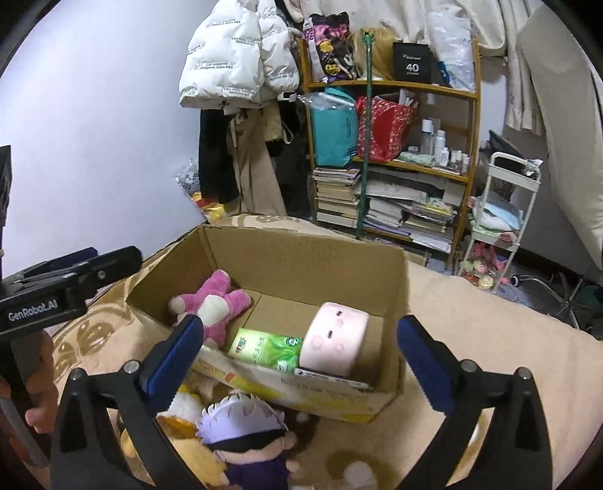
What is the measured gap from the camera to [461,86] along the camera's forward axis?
1.653 feet

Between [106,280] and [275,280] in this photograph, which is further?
[275,280]

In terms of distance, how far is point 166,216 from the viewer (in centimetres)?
109.6

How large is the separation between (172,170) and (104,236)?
1.619ft

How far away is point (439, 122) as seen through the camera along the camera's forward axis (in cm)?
73.6

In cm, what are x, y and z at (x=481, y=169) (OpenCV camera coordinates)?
(67.0, -30.0, 62.8)

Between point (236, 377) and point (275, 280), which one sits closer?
point (236, 377)

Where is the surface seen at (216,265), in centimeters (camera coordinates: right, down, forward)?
(-11.7, 2.1, 31.1)

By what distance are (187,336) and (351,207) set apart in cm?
100.0

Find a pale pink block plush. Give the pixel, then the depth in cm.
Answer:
(335, 337), 20.2 cm

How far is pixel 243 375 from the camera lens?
157mm

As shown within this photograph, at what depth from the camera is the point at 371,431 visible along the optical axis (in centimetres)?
16.9

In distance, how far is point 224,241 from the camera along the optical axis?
11.17 inches

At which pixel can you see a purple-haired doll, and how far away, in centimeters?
(245,434), 14.4 centimeters

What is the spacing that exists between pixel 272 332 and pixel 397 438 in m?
0.19

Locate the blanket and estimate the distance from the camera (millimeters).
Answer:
(471, 324), 247 millimeters

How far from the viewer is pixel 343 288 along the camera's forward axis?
0.867 feet

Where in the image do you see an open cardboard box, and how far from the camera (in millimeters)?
(302, 260), 262 millimeters

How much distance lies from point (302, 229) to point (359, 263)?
0.28 m

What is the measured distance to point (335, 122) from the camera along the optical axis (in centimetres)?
78.3

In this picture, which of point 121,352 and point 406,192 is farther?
point 406,192

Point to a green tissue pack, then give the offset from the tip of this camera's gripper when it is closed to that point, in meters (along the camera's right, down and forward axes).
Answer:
(270, 347), offset (-0.032, 0.063, 0.093)

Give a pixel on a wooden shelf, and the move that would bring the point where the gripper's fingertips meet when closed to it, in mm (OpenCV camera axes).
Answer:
[414,166], offset (435, -355, 642)
